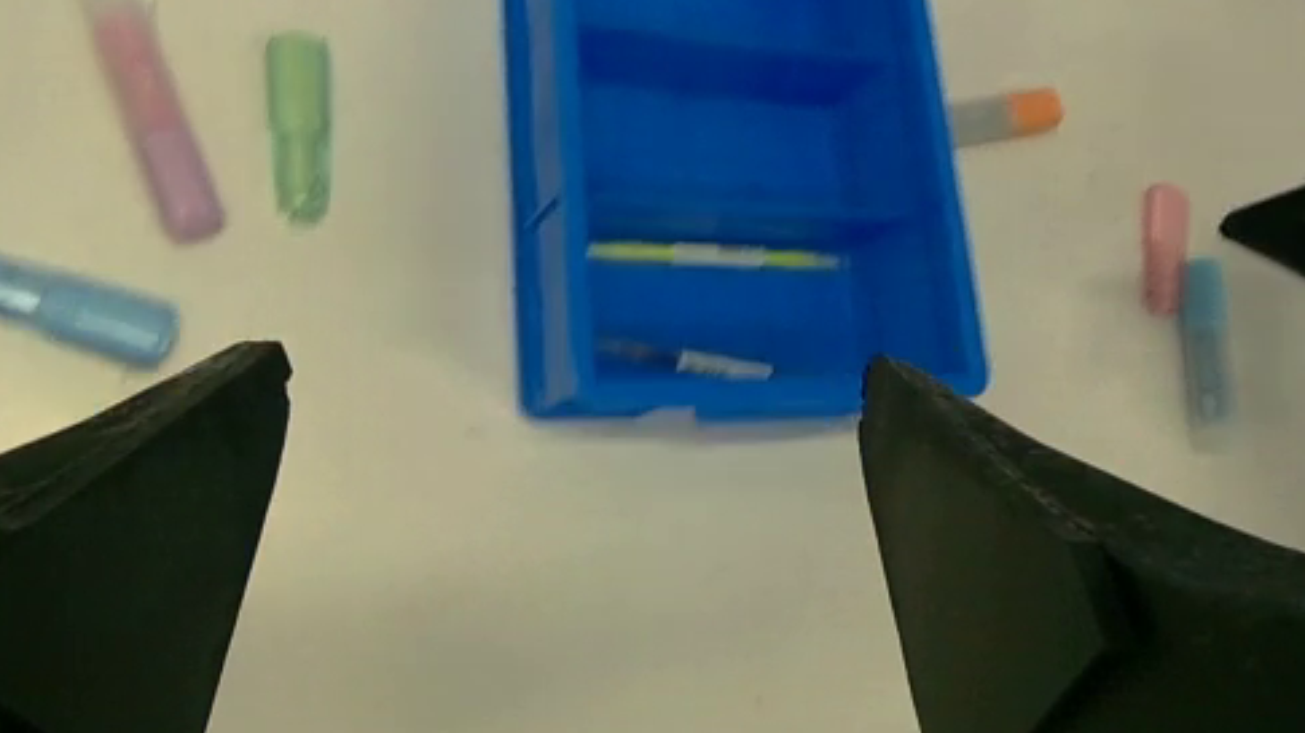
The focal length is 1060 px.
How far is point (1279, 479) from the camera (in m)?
0.63
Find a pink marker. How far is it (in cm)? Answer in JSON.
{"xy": [154, 111], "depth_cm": 43.8}
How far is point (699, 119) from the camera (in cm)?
54.4
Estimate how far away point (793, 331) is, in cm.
53.1
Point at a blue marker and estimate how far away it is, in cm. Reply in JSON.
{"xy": [57, 307], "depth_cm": 40.1}
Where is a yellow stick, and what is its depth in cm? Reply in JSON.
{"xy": [712, 251], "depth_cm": 51.7}
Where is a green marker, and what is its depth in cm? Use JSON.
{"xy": [299, 124], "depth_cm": 46.0}
